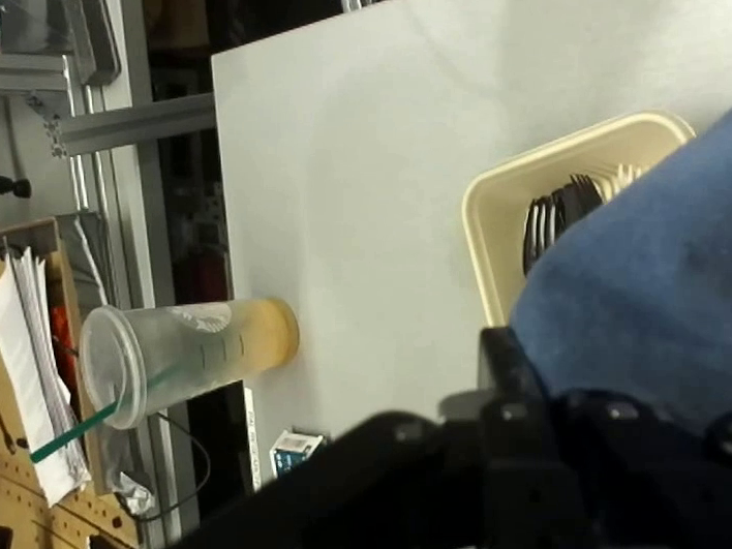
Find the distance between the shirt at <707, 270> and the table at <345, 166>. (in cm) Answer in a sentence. distance from the shirt at <707, 270> to the table at <345, 166> is roughly 50.2 centimetres
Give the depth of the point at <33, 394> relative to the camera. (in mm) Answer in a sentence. Relative to the camera, the point at <33, 394> sits at a depth of 1107 millimetres.
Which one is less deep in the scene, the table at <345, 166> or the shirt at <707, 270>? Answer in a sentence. The nearer to the camera, of the table at <345, 166> and the shirt at <707, 270>, is the shirt.
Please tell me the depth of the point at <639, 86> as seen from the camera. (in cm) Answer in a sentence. Measured from the camera, the point at <639, 86> is 43.6 centimetres away.
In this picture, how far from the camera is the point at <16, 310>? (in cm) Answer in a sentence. The point at <16, 310> is at a depth of 110.2 centimetres.
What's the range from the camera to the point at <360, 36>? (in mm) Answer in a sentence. The point at <360, 36> lies at roughly 604 millimetres from the camera.
